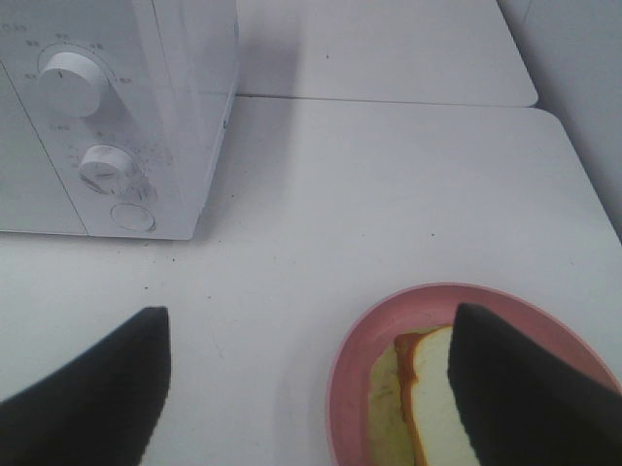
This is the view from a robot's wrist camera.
| camera depth of the surface at <402, 165> | 0.538 metres |
| camera depth of the surface at <32, 40> | 0.295 metres |
| camera depth of the sandwich near <428, 398> | 0.310 metres |
| camera depth of the plate near <437, 302> | 0.394 metres |
| camera depth of the surface at <519, 348> | 0.094 metres |
| camera depth of the surface at <273, 113> | 0.595 metres |
| estimated depth of the surface at <499, 248> | 0.465 metres |
